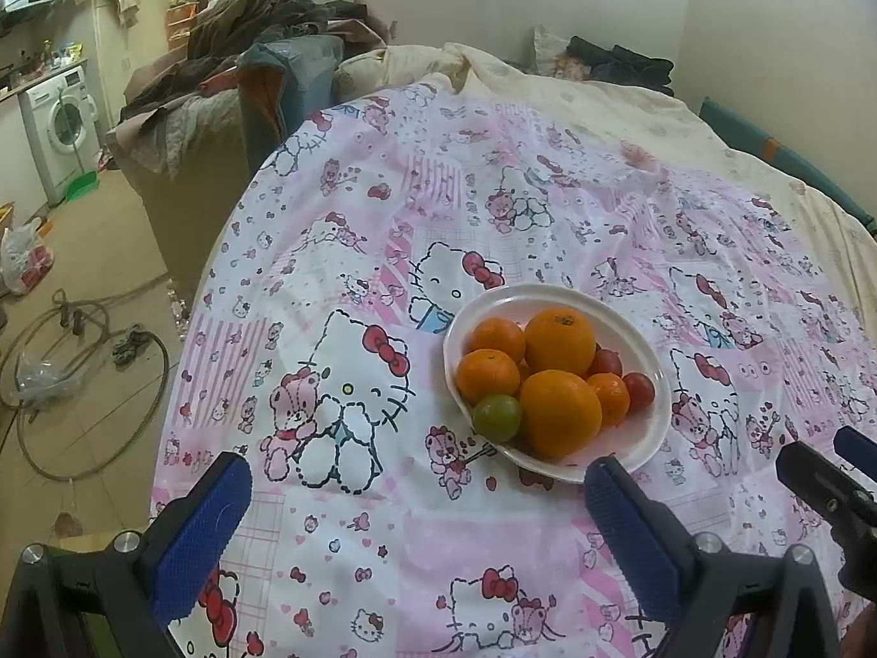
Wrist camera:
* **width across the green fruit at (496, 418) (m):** 0.032
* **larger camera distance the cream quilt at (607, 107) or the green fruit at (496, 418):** cream quilt
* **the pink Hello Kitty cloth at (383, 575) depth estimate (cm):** 19.3
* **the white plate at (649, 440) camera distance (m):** 0.260
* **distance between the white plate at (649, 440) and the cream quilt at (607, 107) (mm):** 1215
